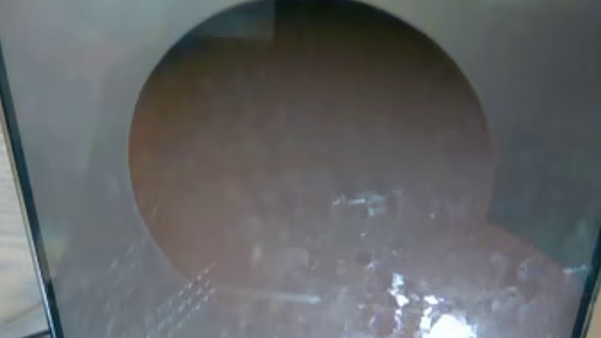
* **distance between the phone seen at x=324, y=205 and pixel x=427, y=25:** 0.03 m
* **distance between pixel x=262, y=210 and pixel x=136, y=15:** 0.03 m
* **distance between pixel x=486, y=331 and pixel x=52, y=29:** 0.07 m
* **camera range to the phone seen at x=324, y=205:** 0.08 m
